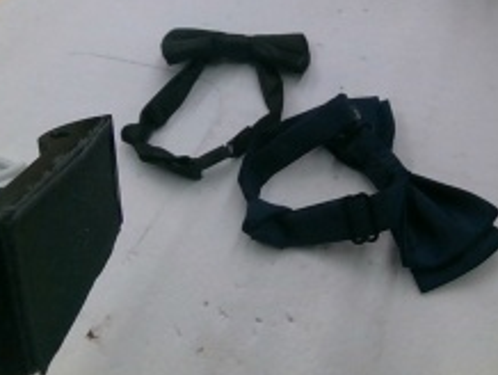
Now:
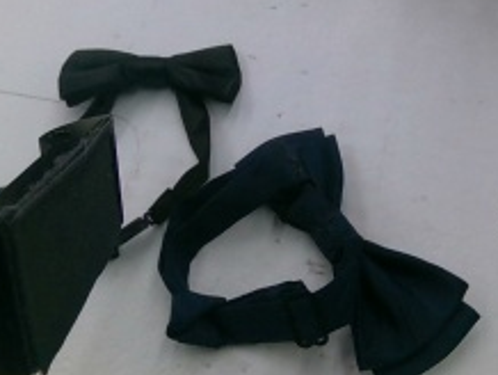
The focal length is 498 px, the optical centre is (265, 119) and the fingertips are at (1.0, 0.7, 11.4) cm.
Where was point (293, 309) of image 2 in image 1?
[350, 208]
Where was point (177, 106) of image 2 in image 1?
[255, 74]
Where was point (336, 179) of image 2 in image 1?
[389, 130]
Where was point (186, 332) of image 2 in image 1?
[257, 228]
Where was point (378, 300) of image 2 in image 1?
[420, 216]
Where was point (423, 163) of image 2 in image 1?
[464, 129]
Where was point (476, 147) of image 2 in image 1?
out of view
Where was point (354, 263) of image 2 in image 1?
[402, 184]
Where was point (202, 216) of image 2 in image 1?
[276, 144]
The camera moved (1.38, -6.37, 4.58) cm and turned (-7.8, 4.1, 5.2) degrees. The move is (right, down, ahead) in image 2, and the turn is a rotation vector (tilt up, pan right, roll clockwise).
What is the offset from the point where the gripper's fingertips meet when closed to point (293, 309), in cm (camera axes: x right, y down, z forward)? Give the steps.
Same point in image 1: (350, 208)
Lens distortion: small
With the camera's turn undone = (350, 208) rotated by (7.8, -4.1, -5.2) degrees = (317, 133)
Disparity in y = 133 - 309 = -176 px
Pixels from centre = 133 - 119 = 14 px
Depth = (focal length · move down - pixels from centre · move ahead) / disparity = (498 · (-6.37) - 14 · 4.58) / (-176) = (-3172.26 - 64.12) / (-176) = -3236.38 / (-176) = 18.4 cm
Right of the camera = (x - centre x) · depth / focal length = (293 - 265) · 18.4 / 498 = 1.0 cm
Down from the camera = (y - centre y) · depth / focal length = (309 - 119) · 18.4 / 498 = 7.0 cm
From the fingertips = (right, down, depth) - fingertips = (1.0, 7.0, 18.4) - (1.0, 0.7, 11.4) = (0.0, 6.3, 7.0) cm
If I closed now, would that point be between the fingertips? no
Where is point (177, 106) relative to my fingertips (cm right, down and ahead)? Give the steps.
Same point in image 1: (255, 74)
Lens distortion: small
With the camera's turn undone = (255, 74) rotated by (7.8, -4.1, -5.2) degrees = (211, 7)
Disparity in y = 7 - 106 = -99 px
Pixels from centre = 7 - 119 = -112 px
Depth = (focal length · move down - pixels from centre · move ahead) / disparity = (498 · (-6.37) - (-112) · 4.58) / (-99) = (-3172.26 - (-512.96)) / (-99) = -2659.3 / (-99) = 26.9 cm
Right of the camera = (x - centre x) · depth / focal length = (177 - 265) · 26.9 / 498 = -4.8 cm
Down from the camera = (y - centre y) · depth / focal length = (106 - 119) · 26.9 / 498 = -0.7 cm
From the fingertips = (right, down, depth) - fingertips = (-4.8, -0.7, 26.9) - (1.0, 0.7, 11.4) = (-5.8, -1.4, 15.5) cm
If I closed now, would that point be between the fingertips? no
